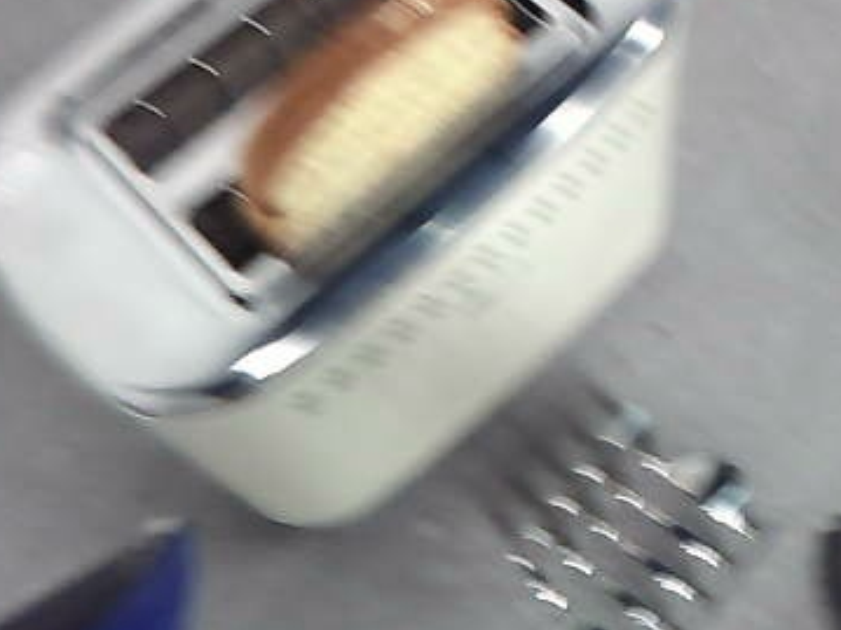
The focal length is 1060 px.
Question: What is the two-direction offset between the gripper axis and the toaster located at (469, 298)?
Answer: You'd move 14 millimetres to the left and 49 millimetres down.

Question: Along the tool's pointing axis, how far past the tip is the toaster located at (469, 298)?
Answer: Approx. 251 millimetres.

